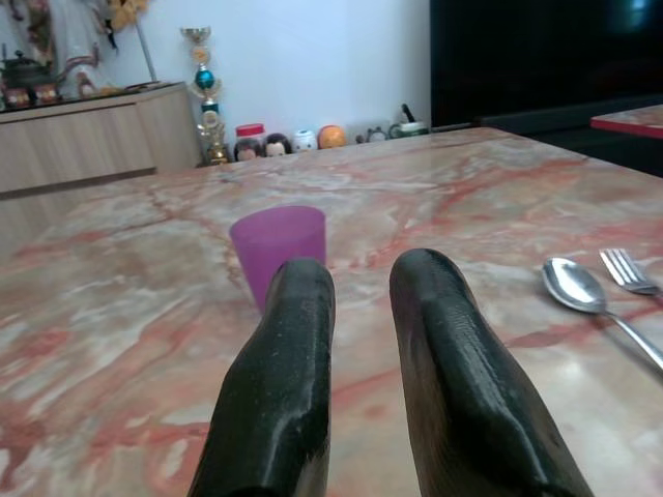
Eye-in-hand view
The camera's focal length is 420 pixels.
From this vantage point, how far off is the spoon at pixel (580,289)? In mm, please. Approximately 313 mm.
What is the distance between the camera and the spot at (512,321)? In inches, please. Depth: 12.2 in.
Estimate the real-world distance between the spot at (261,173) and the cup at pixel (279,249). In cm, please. roughly 56.1 cm
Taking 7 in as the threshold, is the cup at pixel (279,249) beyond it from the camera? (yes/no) yes
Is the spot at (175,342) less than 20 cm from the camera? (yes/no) no
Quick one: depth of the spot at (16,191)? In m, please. Roughly 1.008 m.
